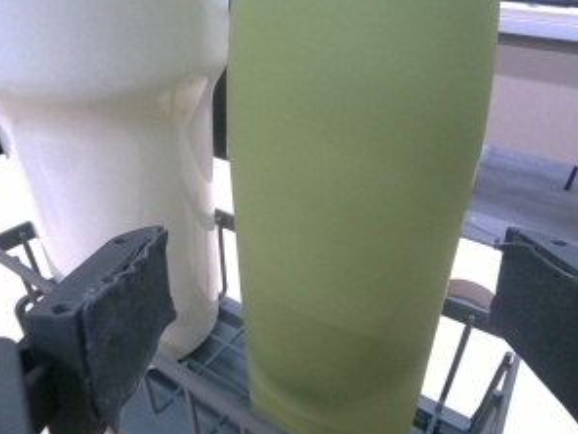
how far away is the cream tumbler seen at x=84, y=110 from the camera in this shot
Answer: 13.4 cm
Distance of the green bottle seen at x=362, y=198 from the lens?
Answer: 9.9 cm
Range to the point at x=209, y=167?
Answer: 18.5 cm
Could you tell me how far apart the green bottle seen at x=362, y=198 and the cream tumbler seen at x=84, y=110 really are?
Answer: 9.3 cm
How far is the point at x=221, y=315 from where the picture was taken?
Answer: 24.6 cm
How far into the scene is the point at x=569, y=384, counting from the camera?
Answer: 7.6 cm
